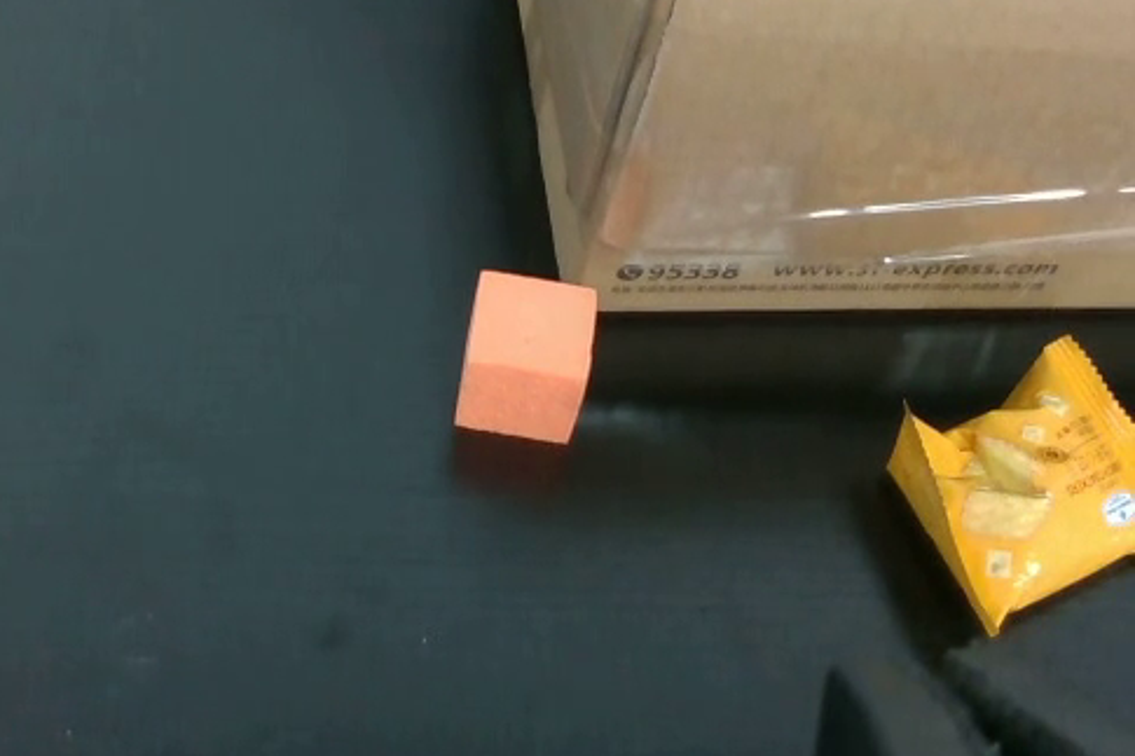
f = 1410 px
If the screen darkens row by row starting at the top, which of the orange cube at column 530, row 352 or the orange snack packet at column 1023, row 492 goes dark first?
Options: the orange snack packet | the orange cube
the orange cube
If the arm slides the orange cube at column 530, row 352 to the left in the image, does that move it toward or away from the orange snack packet at column 1023, row 492?
Options: toward | away from
away from
From the camera's view, would pushing the orange snack packet at column 1023, row 492 on its right side make it slide toward the orange cube at column 530, row 352?
Options: yes | no
yes
